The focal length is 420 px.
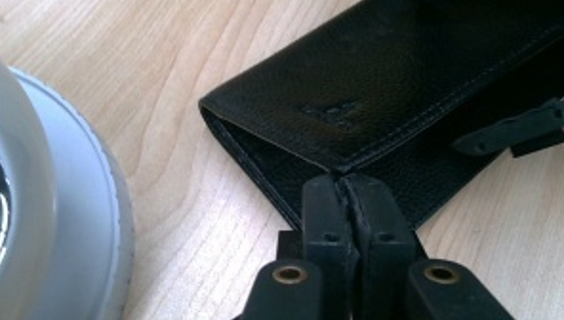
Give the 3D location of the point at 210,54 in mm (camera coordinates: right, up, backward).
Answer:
(-33, 50, -200)

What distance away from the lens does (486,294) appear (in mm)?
64

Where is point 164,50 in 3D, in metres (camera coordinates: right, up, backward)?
(-0.055, 0.051, -0.200)

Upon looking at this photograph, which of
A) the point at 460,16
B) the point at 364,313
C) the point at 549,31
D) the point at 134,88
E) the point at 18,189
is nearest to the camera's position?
the point at 364,313

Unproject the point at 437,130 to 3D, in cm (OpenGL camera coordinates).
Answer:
(6.7, 1.3, -17.6)

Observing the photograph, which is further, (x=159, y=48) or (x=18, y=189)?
(x=159, y=48)

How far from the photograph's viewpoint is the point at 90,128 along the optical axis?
0.555ft

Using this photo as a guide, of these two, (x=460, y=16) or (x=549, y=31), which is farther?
(x=460, y=16)

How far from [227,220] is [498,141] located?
4.25 inches

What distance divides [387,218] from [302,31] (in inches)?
5.78

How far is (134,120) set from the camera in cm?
18.5

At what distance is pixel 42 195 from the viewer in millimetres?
107

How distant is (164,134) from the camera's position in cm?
18.3

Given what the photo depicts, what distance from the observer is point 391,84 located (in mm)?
147

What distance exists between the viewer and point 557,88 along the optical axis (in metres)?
0.194

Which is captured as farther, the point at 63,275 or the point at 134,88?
the point at 134,88

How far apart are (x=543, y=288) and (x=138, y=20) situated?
0.717ft

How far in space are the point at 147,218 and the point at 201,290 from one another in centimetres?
3.7

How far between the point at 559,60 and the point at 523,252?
0.099 m

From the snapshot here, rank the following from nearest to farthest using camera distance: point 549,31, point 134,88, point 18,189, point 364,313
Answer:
point 364,313
point 18,189
point 549,31
point 134,88

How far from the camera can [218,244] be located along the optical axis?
165mm

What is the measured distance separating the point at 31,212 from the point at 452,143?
0.469 feet

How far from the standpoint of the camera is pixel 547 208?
0.176 metres
